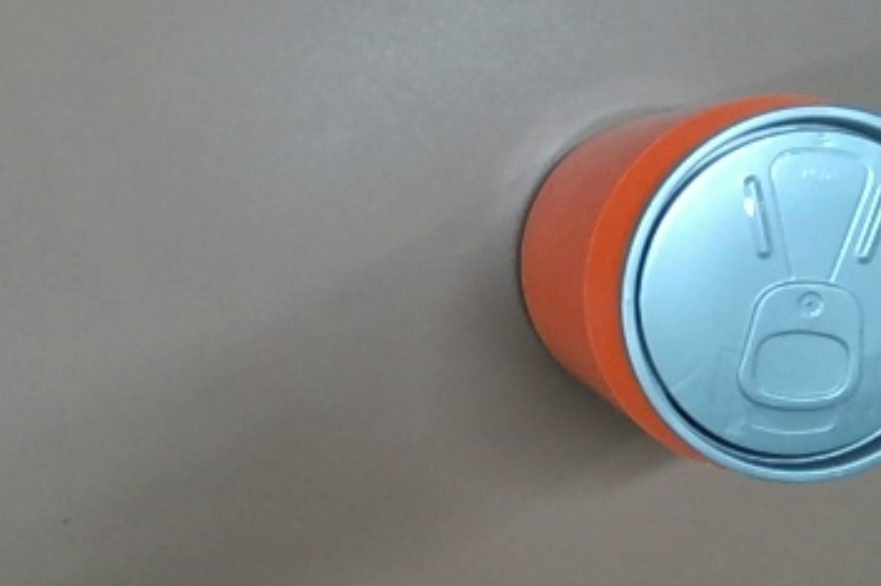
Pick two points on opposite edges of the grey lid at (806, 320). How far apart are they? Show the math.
Actual size ≈ 16.5 cm
Opposite edges: (806, 108), (806, 480)
Size in the image = 480 − 108 = 372 px
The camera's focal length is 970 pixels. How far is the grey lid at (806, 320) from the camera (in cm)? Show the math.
Distance = focal length × actual size / size in the image = 970 × 16.5 / 372 = 43.0 cm
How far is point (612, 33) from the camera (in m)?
0.600
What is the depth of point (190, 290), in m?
0.618
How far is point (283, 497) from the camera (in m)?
0.637
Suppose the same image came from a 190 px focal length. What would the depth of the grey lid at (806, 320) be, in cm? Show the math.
Distance = focal length × actual size / size in the image = 190 × 16.5 / 372 = 8.4 cm
